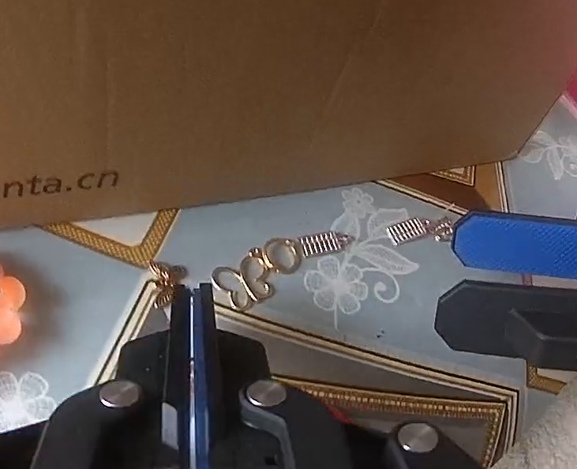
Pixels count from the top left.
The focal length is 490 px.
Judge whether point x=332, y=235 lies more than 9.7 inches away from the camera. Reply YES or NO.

NO

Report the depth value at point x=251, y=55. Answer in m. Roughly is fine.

roughly 0.12 metres

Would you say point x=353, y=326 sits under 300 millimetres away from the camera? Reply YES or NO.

YES

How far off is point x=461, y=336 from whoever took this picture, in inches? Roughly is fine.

roughly 4 inches

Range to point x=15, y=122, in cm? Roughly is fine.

roughly 10 centimetres

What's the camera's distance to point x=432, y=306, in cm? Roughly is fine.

roughly 17 centimetres

